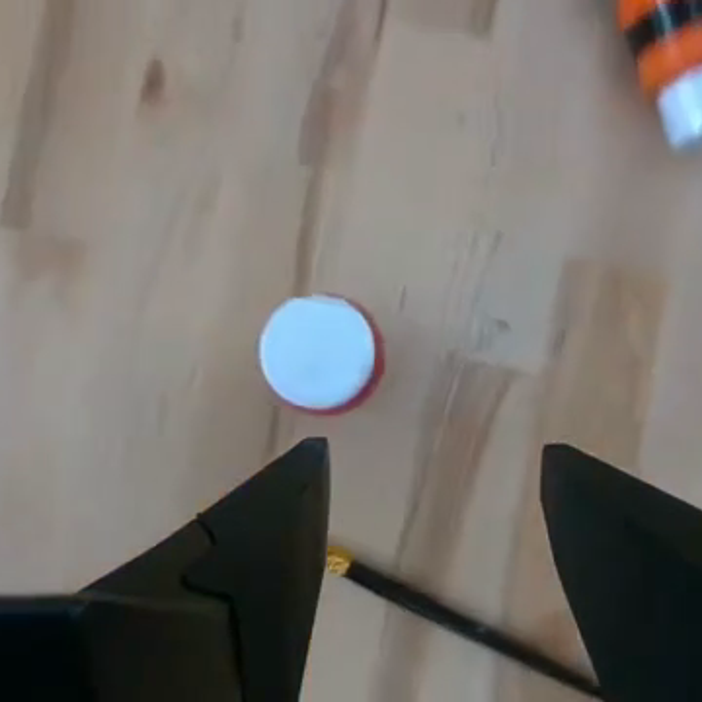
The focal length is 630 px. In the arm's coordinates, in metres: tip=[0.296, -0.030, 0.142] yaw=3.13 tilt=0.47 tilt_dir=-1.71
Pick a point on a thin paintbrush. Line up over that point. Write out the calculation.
Thin paintbrush: at (476, 634)
Where the gripper would land: (386, 448)
Offset right in the picture ≈ 0.035 m
Offset up in the picture ≈ -0.071 m
Picture right, in the arm's axes = (cos(yaw), sin(yaw)) = (cos(3.13), sin(3.13)) = (-1.000, 0.012)
Picture up, in the arm's axes = (-sin(yaw), cos(yaw)) = (-0.012, -1.000)
Move = offset right * picture right + offset up * picture up = 0.035 * (-1.000, 0.012) + (-0.071) * (-0.012, -1.000) = (-0.034, 0.071) m
New position = tip + move = (0.296, -0.030) + (-0.034, 0.071) = (0.262, 0.041) m
Length of the move = sqrt((-0.034)^2 + 0.071^2) = 0.079 m
Lined up already (within 0.02 m)? 0.079 >= 0.02, so no
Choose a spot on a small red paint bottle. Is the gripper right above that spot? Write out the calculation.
Small red paint bottle: at (320, 355)
Where the gripper would land: (386, 448)
Offset right in the picture ≈ -0.021 m
Offset up in the picture ≈ 0.024 m
Picture right, in the arm's axes = (cos(yaw), sin(yaw)) = (cos(3.13), sin(3.13)) = (-1.000, 0.012)
Picture up, in the arm's axes = (-sin(yaw), cos(yaw)) = (-0.012, -1.000)
Move = offset right * picture right + offset up * picture up = -0.021 * (-1.000, 0.012) + 0.024 * (-0.012, -1.000) = (0.021, -0.024) m
New position = tip + move = (0.296, -0.030) + (0.021, -0.024) = (0.317, -0.054) m
Length of the move = sqrt(0.021^2 + (-0.024)^2) = 0.032 m
Lined up (within 0.02 m)? 0.032 >= 0.02, so no
